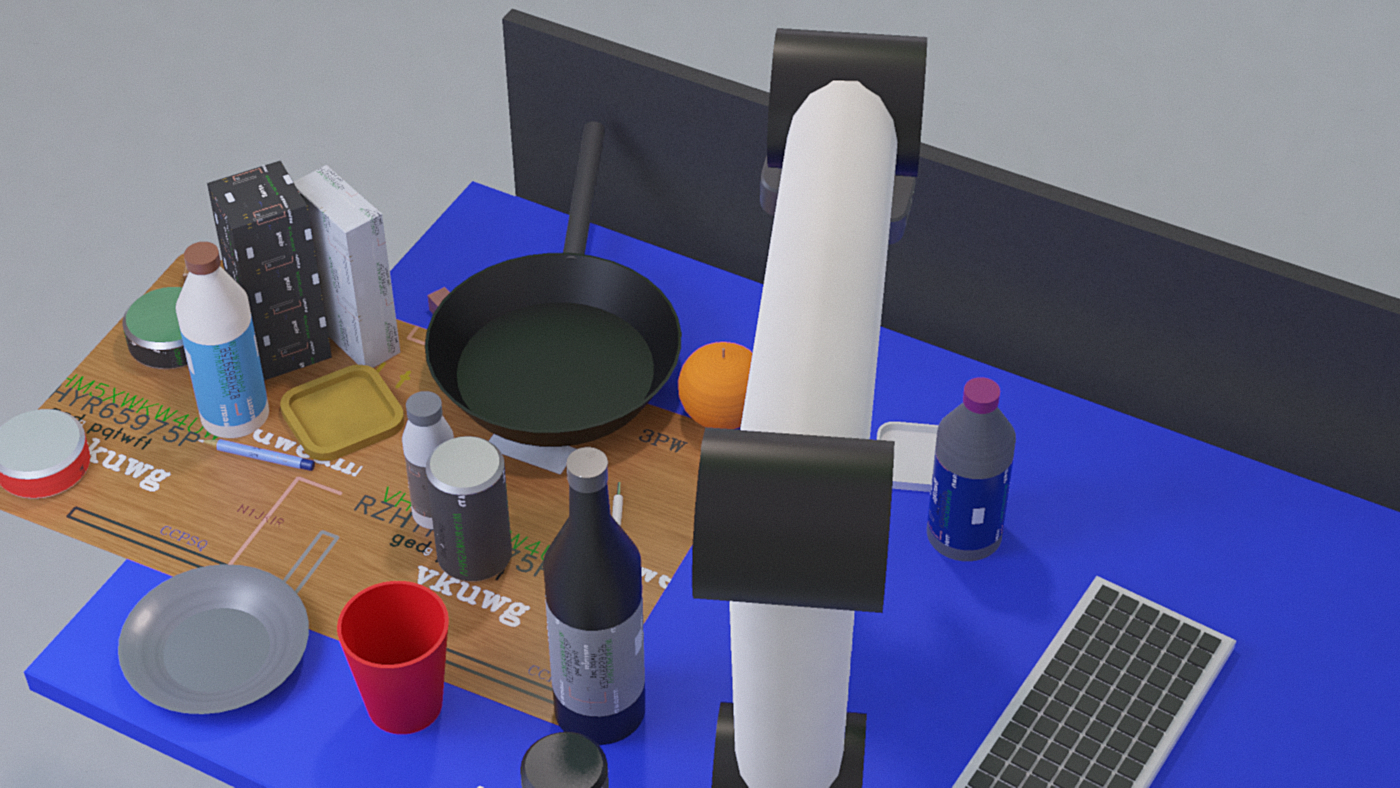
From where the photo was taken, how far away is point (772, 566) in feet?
4.138

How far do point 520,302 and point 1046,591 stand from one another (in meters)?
0.592

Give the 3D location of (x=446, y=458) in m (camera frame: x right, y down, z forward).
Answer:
(-0.213, 0.054, 1.943)

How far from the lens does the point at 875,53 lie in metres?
1.601

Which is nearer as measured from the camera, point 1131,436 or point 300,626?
point 300,626

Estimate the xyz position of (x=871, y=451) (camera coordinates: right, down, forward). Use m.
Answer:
(0.095, 0.032, 1.276)

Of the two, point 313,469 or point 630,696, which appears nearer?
point 630,696

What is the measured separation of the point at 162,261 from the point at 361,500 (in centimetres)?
149.8

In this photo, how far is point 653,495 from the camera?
2.077 meters

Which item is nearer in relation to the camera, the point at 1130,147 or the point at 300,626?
the point at 300,626

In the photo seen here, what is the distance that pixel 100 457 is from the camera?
211.0 centimetres

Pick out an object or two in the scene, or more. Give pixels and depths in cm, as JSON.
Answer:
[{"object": "box", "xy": [351, 268], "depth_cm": 209.1}, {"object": "pen", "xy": [261, 454], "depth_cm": 210.1}]

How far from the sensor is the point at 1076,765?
6.081 ft

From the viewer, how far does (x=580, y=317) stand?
223.2 centimetres

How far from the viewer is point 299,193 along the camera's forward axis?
6.794ft

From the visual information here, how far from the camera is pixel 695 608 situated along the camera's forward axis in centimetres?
198.8

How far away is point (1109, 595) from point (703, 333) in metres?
0.485

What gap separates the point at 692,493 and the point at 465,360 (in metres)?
0.272
